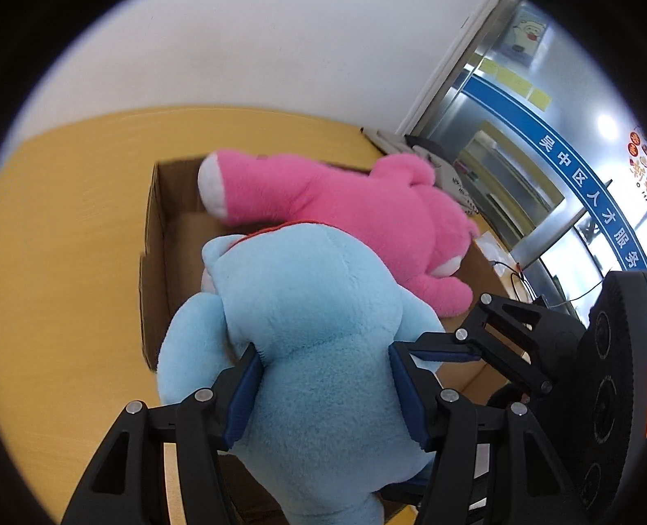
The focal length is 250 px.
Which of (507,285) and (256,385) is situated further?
(507,285)

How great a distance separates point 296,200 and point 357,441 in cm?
20.5

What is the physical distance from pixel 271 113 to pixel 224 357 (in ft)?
2.21

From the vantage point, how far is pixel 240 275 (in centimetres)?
10.7

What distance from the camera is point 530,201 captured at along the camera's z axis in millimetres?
612

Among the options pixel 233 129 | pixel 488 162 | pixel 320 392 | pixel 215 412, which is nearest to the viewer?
pixel 215 412

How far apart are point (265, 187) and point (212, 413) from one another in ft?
0.63

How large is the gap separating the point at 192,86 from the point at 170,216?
18.06 inches

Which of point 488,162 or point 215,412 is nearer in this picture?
point 215,412

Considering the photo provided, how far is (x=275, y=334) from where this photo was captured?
0.319 feet

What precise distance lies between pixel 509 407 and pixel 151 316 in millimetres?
193

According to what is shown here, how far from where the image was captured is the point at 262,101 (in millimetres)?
581

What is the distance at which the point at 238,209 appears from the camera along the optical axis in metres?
0.22

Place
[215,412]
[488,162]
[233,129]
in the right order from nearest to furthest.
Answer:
[215,412], [233,129], [488,162]

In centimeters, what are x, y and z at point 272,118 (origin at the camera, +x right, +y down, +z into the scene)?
(-13.2, -37.8, 56.4)

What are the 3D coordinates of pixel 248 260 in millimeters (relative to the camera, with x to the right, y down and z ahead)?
(-33, -1, 108)

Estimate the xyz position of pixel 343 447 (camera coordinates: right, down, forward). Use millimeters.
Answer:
(7, 70, 76)

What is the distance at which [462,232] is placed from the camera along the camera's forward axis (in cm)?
30.1

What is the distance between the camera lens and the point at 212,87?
18.67 inches

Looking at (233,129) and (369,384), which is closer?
(369,384)

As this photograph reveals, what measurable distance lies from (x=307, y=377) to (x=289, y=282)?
3.9 centimetres

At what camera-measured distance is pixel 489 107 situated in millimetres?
640

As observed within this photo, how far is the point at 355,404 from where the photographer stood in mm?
85
